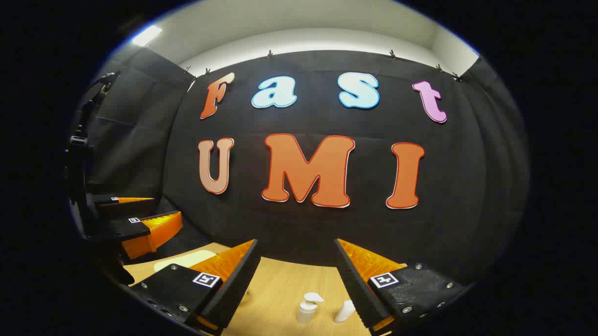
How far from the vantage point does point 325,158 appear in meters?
0.59

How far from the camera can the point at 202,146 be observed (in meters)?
0.72

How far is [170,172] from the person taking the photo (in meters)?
0.78

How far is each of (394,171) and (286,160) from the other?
1.432 ft

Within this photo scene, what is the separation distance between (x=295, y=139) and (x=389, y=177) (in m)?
0.41

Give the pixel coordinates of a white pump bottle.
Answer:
(307, 305)

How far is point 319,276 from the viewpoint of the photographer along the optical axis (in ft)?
1.75

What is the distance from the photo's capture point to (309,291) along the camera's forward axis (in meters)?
0.42

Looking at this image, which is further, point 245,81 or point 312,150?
point 245,81

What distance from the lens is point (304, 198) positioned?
0.60 metres

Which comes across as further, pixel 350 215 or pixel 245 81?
pixel 245 81

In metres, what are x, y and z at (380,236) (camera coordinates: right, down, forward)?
(0.348, 0.324, 0.545)

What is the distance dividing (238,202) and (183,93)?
110.0 centimetres

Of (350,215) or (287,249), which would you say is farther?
(287,249)

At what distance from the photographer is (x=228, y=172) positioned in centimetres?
67.2

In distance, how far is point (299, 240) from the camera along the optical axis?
2.023 feet

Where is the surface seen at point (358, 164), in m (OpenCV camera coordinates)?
(0.227, -0.018, 0.570)

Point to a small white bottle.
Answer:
(345, 311)

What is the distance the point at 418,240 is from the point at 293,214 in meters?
0.62
